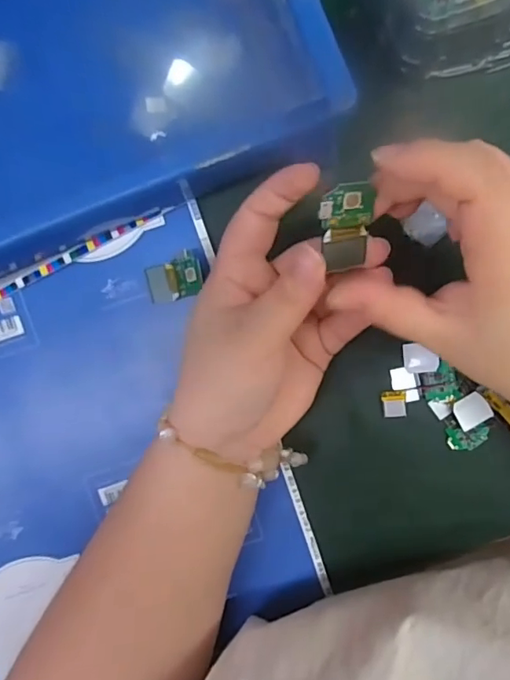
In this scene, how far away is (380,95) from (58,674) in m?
0.35

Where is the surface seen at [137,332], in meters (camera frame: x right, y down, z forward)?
(-0.065, -0.004, 0.338)

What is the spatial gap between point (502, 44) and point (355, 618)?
30.7cm

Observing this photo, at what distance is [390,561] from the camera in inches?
12.59

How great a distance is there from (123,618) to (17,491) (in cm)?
12.3

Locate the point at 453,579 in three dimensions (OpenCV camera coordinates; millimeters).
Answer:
(108, 128, 261)

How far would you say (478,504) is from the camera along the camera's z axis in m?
0.30

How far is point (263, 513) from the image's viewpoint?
1.079ft

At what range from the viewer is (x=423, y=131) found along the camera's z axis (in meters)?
0.30

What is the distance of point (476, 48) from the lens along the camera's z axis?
10.40 inches

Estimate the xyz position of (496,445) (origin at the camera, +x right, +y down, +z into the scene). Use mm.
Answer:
(151, 65, 300)

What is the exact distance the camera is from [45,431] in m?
0.35

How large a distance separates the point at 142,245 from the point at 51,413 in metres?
0.12

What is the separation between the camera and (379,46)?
11.53 inches

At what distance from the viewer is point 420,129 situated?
299mm

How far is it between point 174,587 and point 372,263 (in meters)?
0.19

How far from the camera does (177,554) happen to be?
0.909ft

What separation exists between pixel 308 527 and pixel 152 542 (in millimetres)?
99
